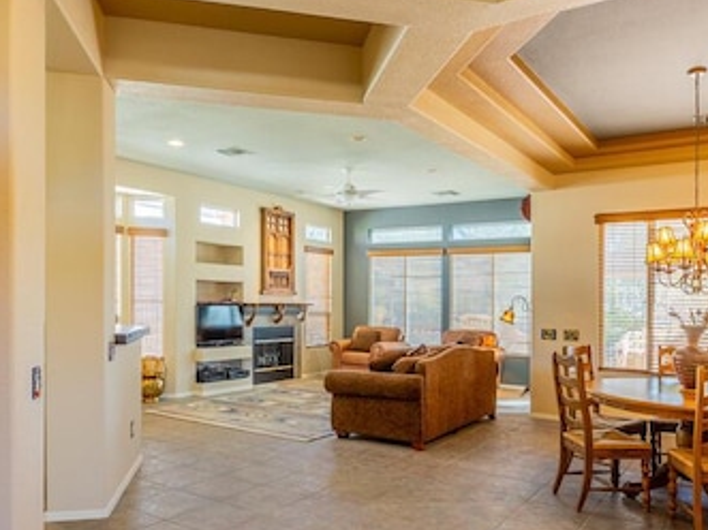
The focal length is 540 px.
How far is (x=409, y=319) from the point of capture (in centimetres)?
1070

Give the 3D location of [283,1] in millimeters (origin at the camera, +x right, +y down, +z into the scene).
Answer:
(-340, -1267, 2832)

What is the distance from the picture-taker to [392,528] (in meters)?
3.20

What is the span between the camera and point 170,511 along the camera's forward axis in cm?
347

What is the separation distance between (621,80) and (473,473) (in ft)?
11.5

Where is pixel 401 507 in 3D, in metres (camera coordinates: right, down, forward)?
(0.33, 1.69, 3.56)

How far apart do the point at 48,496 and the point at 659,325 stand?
6.10 meters

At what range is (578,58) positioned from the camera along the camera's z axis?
14.0ft

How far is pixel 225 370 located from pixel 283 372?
1.42 metres

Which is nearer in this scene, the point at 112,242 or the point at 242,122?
the point at 112,242

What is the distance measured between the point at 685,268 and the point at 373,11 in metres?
3.27

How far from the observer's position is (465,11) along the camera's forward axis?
2911mm

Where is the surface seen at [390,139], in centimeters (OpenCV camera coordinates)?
(43, -140, 647)

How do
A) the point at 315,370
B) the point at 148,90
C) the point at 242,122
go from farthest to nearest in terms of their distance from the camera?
the point at 315,370 > the point at 242,122 > the point at 148,90

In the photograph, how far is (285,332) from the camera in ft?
32.6

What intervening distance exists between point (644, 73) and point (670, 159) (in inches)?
78.1

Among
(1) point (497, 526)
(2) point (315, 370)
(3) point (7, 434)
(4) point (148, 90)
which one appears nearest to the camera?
(3) point (7, 434)

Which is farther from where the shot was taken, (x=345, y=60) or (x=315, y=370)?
(x=315, y=370)

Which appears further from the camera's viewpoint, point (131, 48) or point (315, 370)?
point (315, 370)

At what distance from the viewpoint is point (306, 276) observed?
10558mm

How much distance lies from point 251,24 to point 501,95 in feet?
7.29

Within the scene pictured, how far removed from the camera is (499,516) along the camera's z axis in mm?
3390

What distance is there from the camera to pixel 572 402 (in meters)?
3.69
